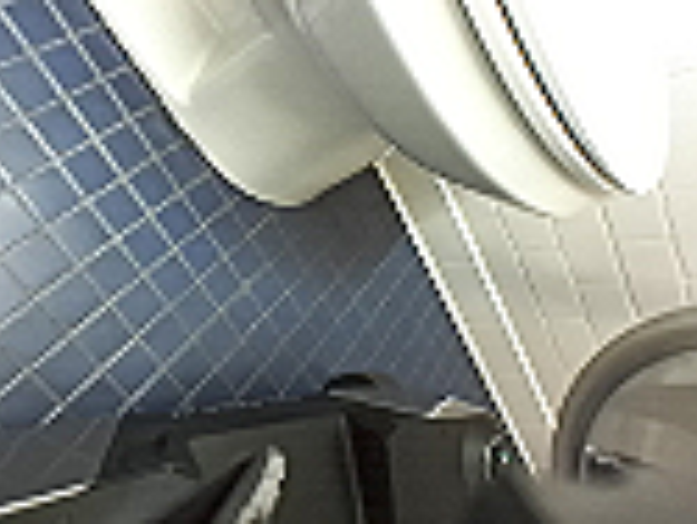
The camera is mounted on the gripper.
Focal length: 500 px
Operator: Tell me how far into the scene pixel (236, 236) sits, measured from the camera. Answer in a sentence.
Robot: The distance from the camera to pixel (236, 236) is 28 inches.
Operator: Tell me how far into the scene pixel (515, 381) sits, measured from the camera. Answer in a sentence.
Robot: The distance from the camera to pixel (515, 381) is 44 inches.
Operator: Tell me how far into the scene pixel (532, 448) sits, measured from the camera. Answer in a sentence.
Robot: The distance from the camera to pixel (532, 448) is 48 inches.
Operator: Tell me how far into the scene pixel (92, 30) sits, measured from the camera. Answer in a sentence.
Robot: The distance from the camera to pixel (92, 30) is 23 inches.
